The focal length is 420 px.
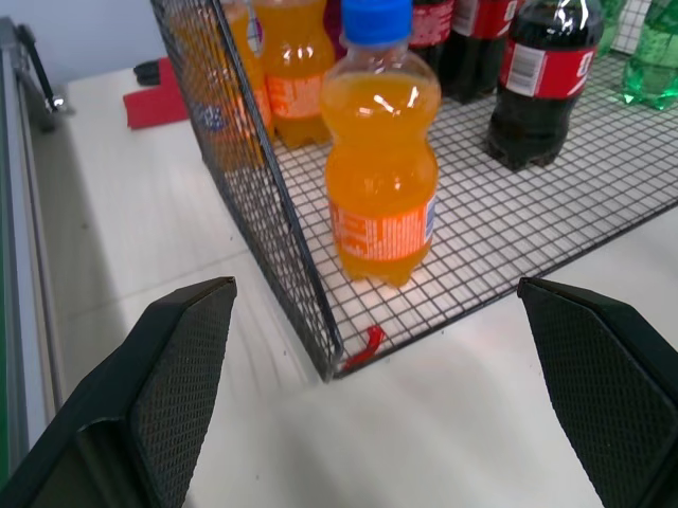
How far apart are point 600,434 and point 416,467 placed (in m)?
0.139

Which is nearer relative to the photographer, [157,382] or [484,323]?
[157,382]

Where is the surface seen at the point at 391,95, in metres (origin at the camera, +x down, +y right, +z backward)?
(-0.070, 0.023, -0.184)

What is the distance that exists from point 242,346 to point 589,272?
22.2cm

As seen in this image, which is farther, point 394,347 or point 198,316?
point 394,347

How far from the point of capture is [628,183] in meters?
0.324

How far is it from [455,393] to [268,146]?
15.6cm

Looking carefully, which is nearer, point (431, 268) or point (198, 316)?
point (198, 316)

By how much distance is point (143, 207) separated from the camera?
0.339m

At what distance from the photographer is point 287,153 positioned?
37.6 cm

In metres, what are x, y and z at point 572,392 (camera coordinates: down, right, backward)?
(0.027, 0.045, -0.081)

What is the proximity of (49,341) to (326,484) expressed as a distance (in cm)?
13.9

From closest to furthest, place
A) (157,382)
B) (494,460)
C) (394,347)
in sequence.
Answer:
(157,382) → (494,460) → (394,347)

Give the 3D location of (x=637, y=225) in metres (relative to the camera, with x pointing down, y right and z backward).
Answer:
(-0.021, 0.209, -0.291)

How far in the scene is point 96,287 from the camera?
0.928ft

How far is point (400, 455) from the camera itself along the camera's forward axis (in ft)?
0.649

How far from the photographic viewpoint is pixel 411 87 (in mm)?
186

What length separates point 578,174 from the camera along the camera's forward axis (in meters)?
0.338

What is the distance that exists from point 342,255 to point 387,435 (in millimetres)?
106

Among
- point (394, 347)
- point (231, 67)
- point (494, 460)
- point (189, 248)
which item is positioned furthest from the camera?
point (189, 248)

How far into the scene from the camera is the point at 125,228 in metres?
0.324

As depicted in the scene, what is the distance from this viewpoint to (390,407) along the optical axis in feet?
0.703

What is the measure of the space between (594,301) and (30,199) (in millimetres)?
289
